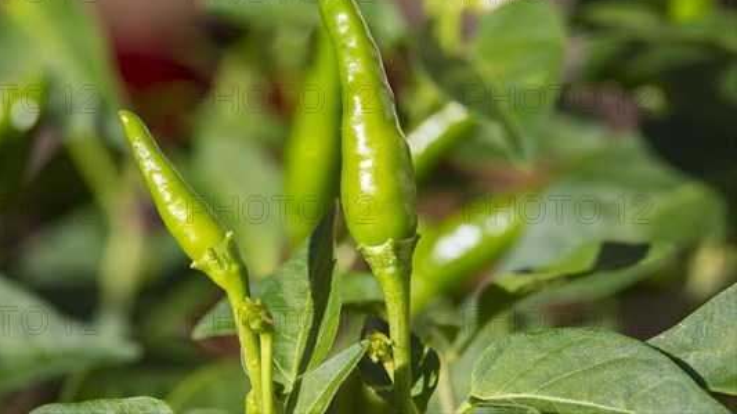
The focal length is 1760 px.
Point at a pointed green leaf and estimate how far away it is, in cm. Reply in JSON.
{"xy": [570, 273], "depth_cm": 24.7}
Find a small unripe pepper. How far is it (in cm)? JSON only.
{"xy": [365, 122], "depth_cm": 21.7}
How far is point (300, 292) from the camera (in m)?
0.230
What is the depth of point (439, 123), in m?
0.318
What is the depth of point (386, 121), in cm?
21.7
